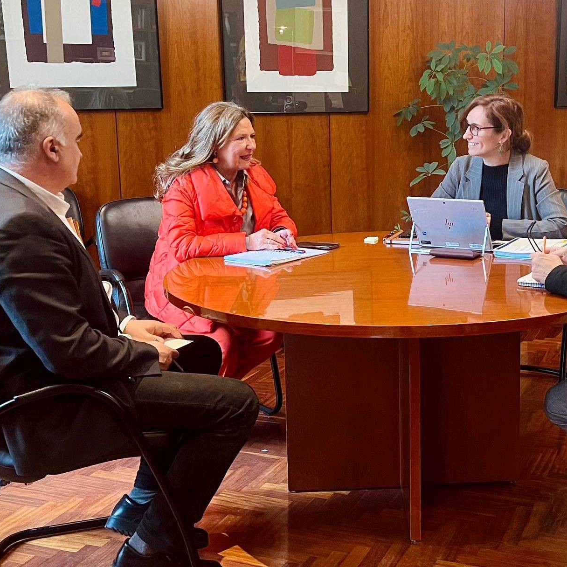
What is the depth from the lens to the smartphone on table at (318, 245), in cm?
346.9
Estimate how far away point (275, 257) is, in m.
3.191
